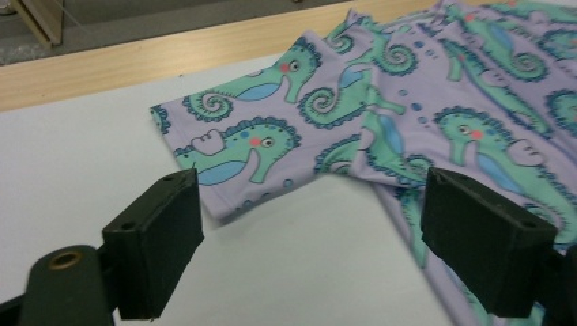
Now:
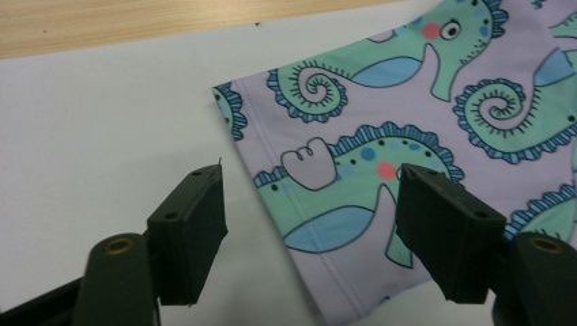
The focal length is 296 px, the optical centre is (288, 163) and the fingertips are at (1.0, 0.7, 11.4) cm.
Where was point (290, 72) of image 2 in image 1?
[197, 96]
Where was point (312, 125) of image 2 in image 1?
[211, 123]
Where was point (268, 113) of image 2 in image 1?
[184, 119]
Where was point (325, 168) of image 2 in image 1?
[217, 143]
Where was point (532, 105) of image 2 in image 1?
[338, 98]
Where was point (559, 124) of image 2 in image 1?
[355, 106]
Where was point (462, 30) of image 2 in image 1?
[300, 65]
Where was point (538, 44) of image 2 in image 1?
[338, 66]
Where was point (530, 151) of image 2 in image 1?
[337, 121]
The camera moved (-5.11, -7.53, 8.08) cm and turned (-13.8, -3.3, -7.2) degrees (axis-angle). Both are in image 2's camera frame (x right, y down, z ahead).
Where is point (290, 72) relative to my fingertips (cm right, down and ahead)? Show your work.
In image 1: (197, 96)
Lens distortion: small
With the camera's turn undone = (197, 96) rotated by (13.8, 3.3, 7.2) degrees = (222, 6)
Shift in x = 222 - 290 = -68 px
Pixels from centre = 222 - 288 = -66 px
Depth = (focal length × move right - pixels from centre × move ahead) / shift = (296 × (-5.11) - (-66) × 8.08) / (-68) = (-1512.56 - (-533.28)) / (-68) = -979.28 / (-68) = 14.4 cm
Right of the camera = (x - centre x) × depth / focal length = (290 - 288) × 14.4 / 296 = 0.1 cm
Down from the camera = (y - centre y) × depth / focal length = (72 - 163) × 14.4 / 296 = -4.4 cm
From the fingertips = (right, down, depth) - fingertips = (0.1, -4.4, 14.4) - (1.0, 0.7, 11.4) = (-0.9, -5.1, 3.0) cm
Between the fingers? no
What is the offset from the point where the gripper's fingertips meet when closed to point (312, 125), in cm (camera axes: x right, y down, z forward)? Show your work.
In image 1: (211, 123)
Lens distortion: small
With the camera's turn undone = (211, 123) rotated by (13.8, 3.3, 7.2) degrees = (235, 39)
Shift in y = 39 - 125 = -86 px
Pixels from centre = 39 - 163 = -124 px
Depth = (focal length × move down - pixels from centre × move ahead) / shift = (296 × (-7.53) - (-124) × 8.08) / (-86) = (-2228.88 - (-1001.92)) / (-86) = -1226.96 / (-86) = 14.3 cm
Right of the camera = (x - centre x) × depth / focal length = (312 - 288) × 14.3 / 296 = 1.2 cm
Down from the camera = (y - centre y) × depth / focal length = (125 - 163) × 14.3 / 296 = -1.8 cm
From the fingertips = (right, down, depth) - fingertips = (1.2, -1.8, 14.3) - (1.0, 0.7, 11.4) = (0.2, -2.5, 2.9) cm
Between the fingers? no
